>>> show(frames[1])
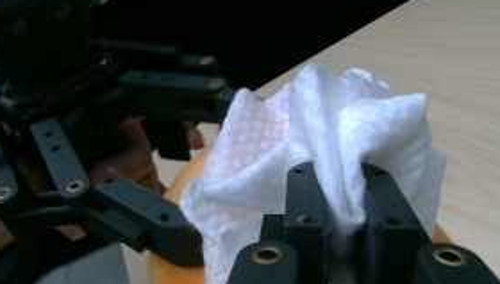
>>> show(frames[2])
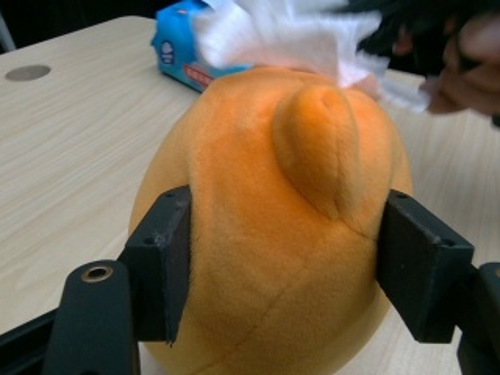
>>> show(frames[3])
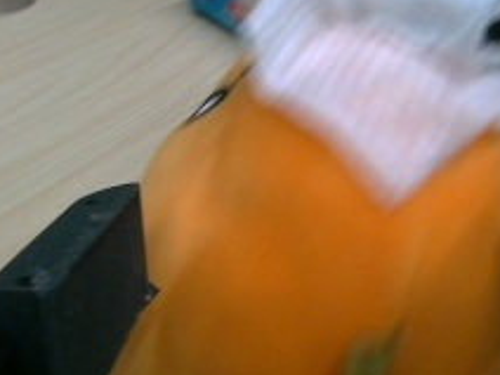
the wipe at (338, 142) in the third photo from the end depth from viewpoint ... 94 millimetres.
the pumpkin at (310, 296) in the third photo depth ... 99 millimetres.
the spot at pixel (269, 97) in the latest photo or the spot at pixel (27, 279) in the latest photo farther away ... The spot at pixel (269, 97) in the latest photo.
